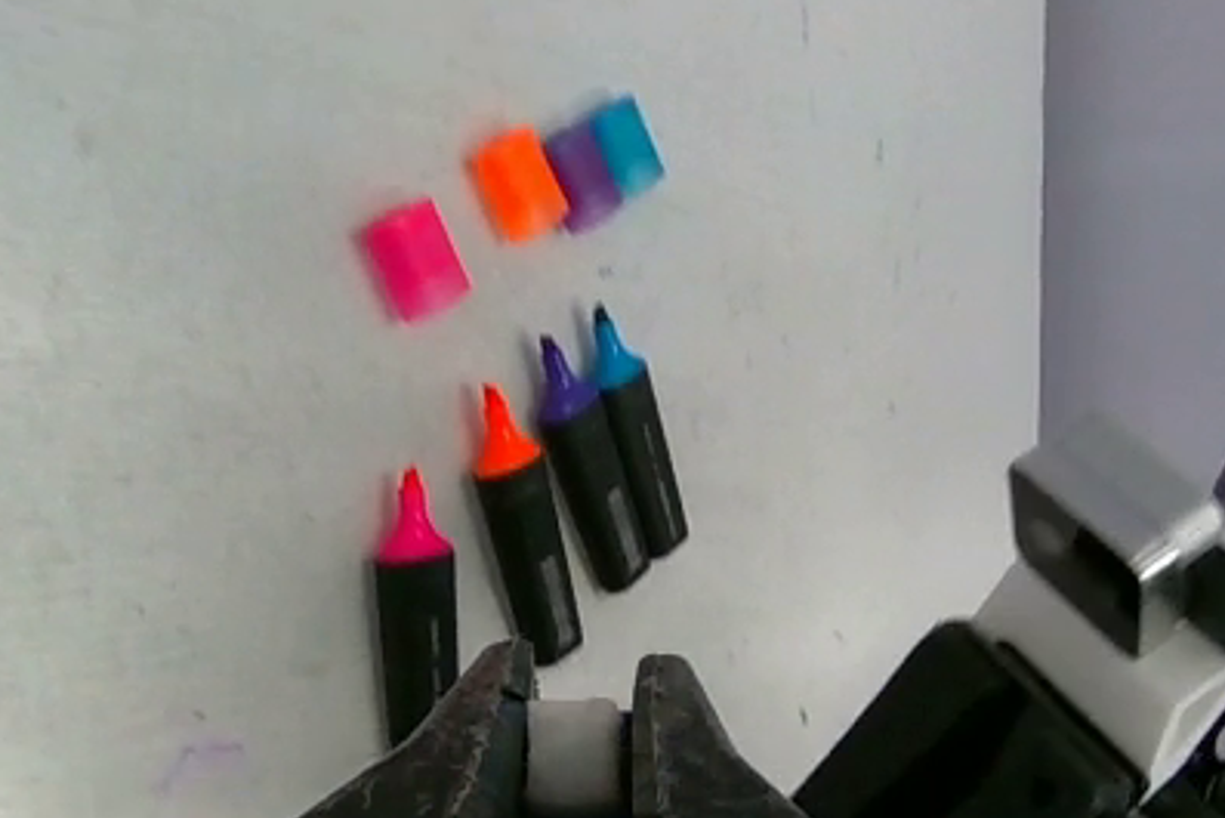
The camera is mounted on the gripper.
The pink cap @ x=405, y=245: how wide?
2.5 cm.
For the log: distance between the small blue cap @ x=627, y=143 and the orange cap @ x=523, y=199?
6.0 cm.
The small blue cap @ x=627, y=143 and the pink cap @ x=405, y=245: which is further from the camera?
The small blue cap.
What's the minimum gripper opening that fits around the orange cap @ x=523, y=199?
2.5 cm.
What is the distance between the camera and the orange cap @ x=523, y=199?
39.6 cm.
